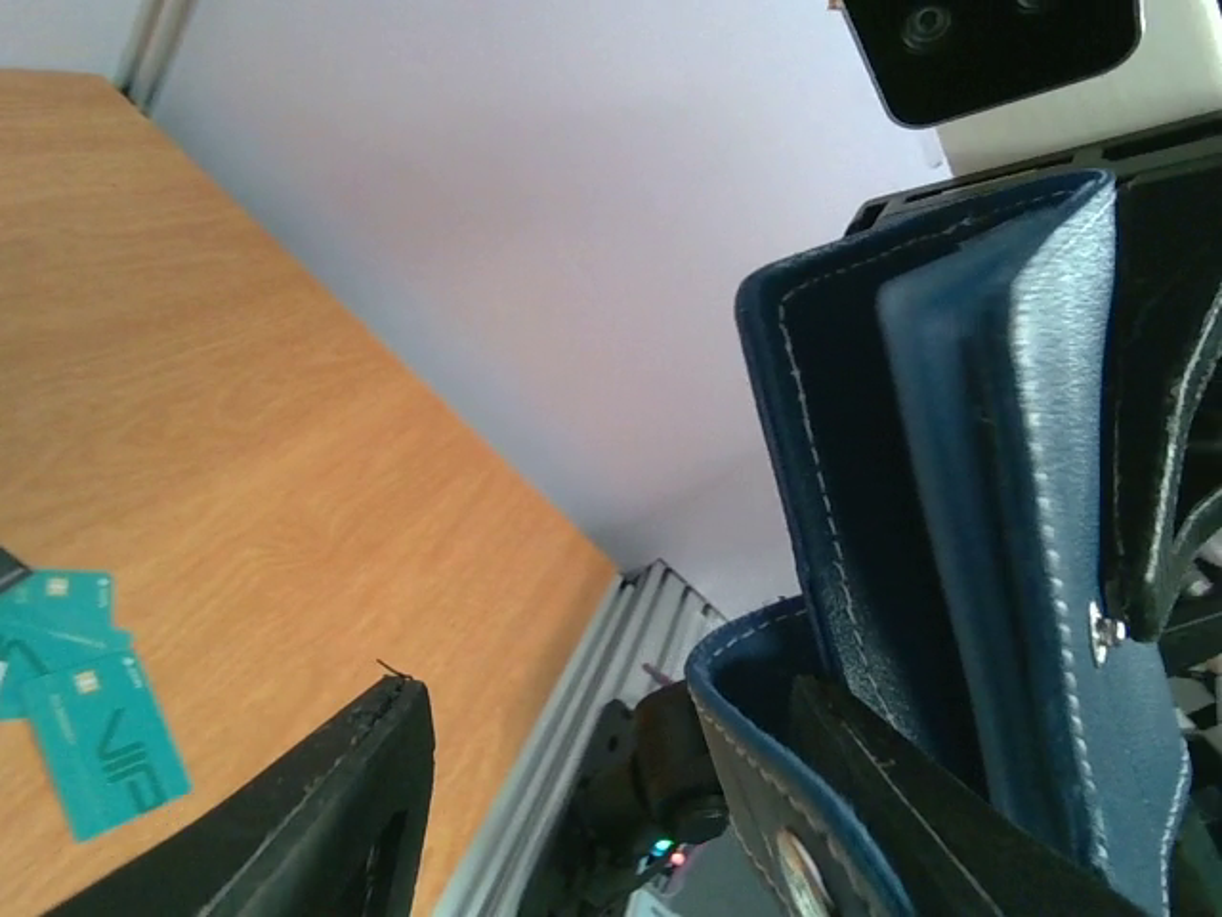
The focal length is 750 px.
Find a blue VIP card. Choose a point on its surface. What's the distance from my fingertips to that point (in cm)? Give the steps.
Where the fingertips would meet: at (610, 718), depth ~ 9.5 cm
Blue VIP card: at (117, 768), depth ~ 37.3 cm
Forward = object depth - fingertip depth = 37.3 - 9.5 = 27.8 cm
Right of the fingertips ~ -24.6 cm
Down from the fingertips ~ 12.5 cm
Total distance = sqrt(forward**2 + right**2 + down**2) = sqrt(27.8**2 + (-24.6)**2 + 12.5**2) = 39.2 cm
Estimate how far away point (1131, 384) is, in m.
0.11
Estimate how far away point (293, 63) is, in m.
0.70
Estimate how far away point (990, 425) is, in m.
0.07
